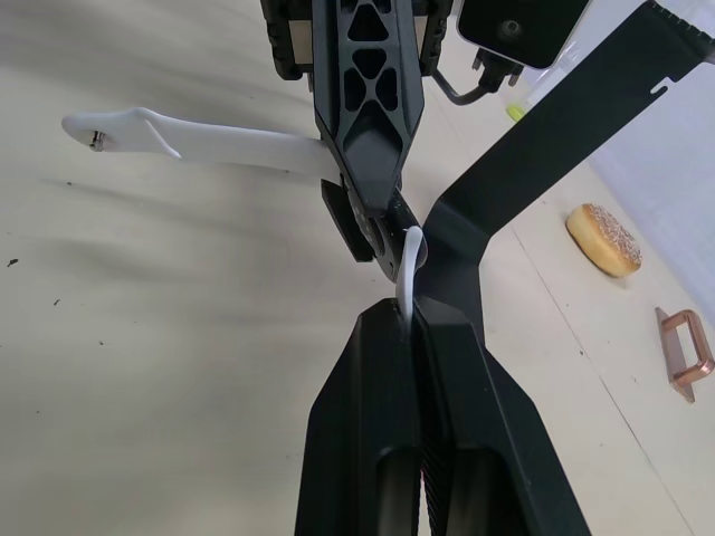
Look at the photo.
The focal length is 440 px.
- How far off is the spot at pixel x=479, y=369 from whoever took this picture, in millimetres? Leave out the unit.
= 68
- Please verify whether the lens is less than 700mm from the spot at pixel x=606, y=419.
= yes
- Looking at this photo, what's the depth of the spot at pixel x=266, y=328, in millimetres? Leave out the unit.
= 198
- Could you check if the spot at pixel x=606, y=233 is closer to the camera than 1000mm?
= yes
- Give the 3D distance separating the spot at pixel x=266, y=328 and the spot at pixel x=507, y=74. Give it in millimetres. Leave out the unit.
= 156
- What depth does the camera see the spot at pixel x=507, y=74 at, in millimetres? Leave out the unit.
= 192
